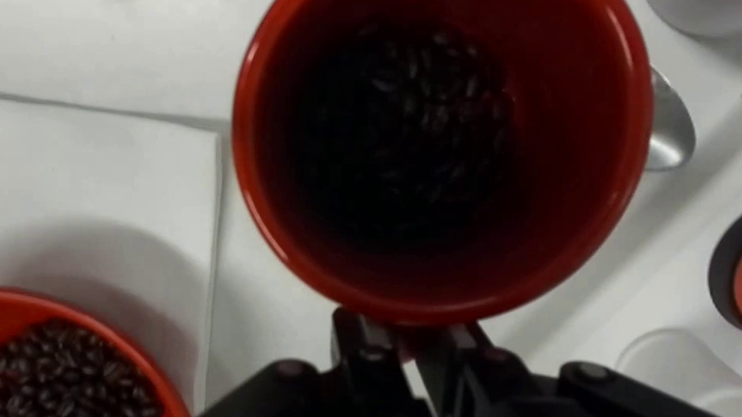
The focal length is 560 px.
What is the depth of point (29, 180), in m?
0.272
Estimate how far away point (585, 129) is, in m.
0.140
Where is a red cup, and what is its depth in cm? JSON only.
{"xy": [451, 281], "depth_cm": 15.2}
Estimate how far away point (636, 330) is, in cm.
26.7
